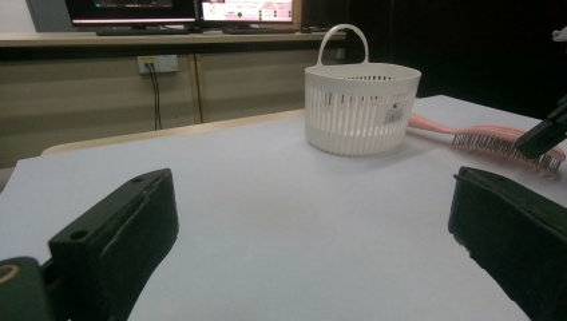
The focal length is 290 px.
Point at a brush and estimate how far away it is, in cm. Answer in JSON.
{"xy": [491, 139], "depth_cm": 36.3}
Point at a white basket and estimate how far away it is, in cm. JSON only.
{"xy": [359, 95], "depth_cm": 33.7}
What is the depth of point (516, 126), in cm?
49.0
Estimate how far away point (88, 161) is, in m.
0.36
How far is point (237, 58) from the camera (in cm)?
150.5
